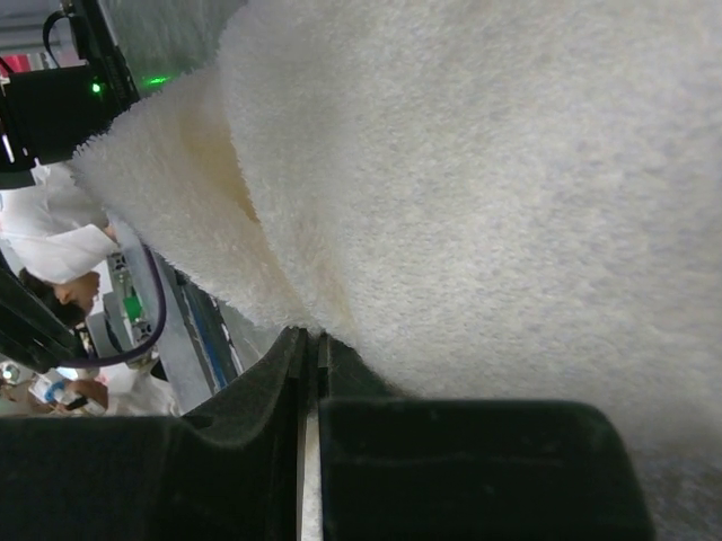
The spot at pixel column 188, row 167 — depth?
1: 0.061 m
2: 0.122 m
2
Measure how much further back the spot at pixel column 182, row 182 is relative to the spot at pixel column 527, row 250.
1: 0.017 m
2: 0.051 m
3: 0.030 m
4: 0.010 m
2
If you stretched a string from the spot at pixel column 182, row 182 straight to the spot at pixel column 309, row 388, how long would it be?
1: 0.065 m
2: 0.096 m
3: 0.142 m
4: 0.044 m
1
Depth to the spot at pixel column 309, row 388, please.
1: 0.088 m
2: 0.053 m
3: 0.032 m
1
